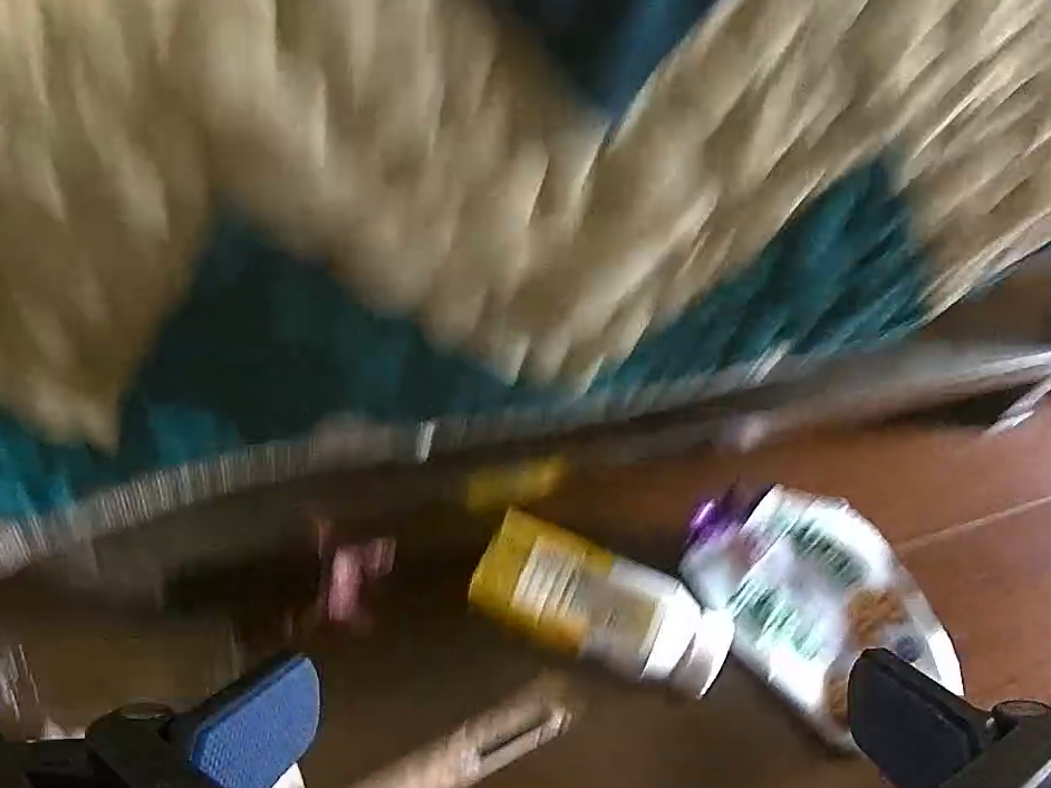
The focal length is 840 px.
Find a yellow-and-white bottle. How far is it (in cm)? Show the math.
Location: (594, 613)
Edge pixels: (482, 555), (724, 662)
Size in pixels = sqrt((724 - 482)^2 + (662 - 555)^2) = 265 px
Physical size: about 13.5 cm
Depth = focal length * physical size / size in pixels = 840 * 13.5 / 265 = 42.8 cm
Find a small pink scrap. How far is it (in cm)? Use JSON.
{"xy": [341, 582], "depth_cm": 42.1}
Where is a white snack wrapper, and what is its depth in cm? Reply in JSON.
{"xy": [804, 595], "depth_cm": 43.5}
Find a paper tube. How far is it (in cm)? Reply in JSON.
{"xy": [449, 765], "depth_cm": 40.9}
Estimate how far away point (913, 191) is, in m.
0.210
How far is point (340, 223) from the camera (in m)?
0.167
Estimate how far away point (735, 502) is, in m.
0.435
